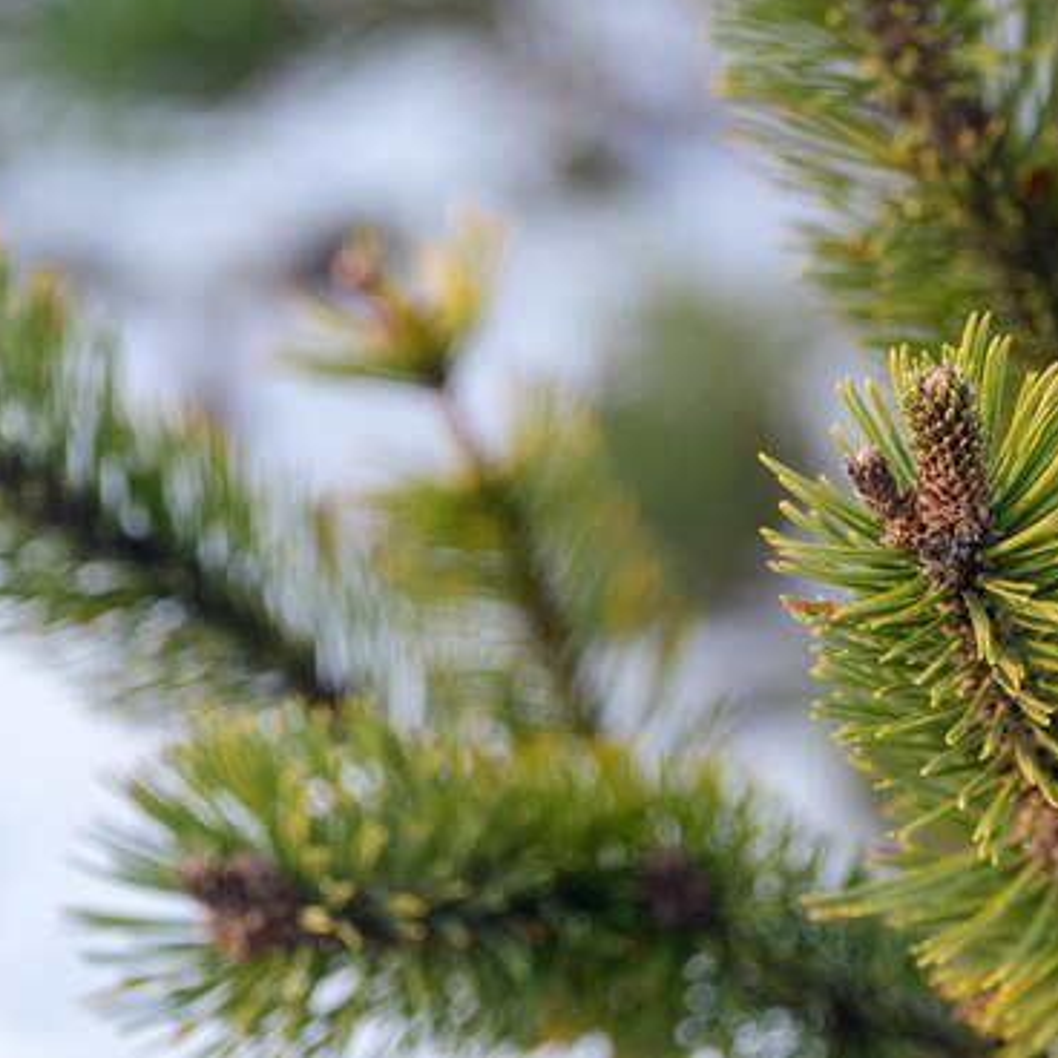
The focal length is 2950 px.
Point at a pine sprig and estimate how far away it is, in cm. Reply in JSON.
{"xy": [516, 501], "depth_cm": 43.6}
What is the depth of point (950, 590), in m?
0.265
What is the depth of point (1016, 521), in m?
0.265
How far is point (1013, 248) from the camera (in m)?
0.339
